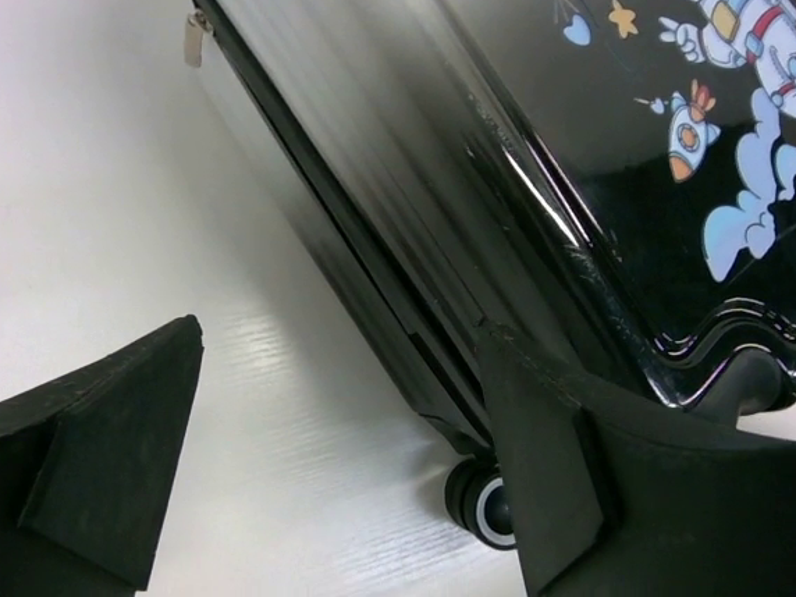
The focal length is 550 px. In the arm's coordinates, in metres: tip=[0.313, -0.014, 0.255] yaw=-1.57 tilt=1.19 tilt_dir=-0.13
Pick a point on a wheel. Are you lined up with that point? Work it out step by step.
Wheel: at (473, 491)
Spot straight below the gripper: (240, 393)
Offset right in the picture ≈ 0.158 m
Offset up in the picture ≈ -0.066 m
Picture right, in the arm's axes = (cos(yaw), sin(yaw)) = (cos(-1.57), sin(-1.57)) = (0.001, -1.000)
Picture up, in the arm's axes = (-sin(yaw), cos(yaw)) = (1.000, 0.001)
Move = offset right × picture right + offset up × picture up = 0.158 × (0.001, -1.000) + (-0.066) × (1.000, 0.001) = (-0.066, -0.158) m
Goal = tip + move = (0.313, -0.014) + (-0.066, -0.158) = (0.247, -0.172) m
Distance to move = √((-0.066)² + (-0.158)²) = 0.171 m
Lined up (within 0.02 m)? 0.171 ≥ 0.02, so no
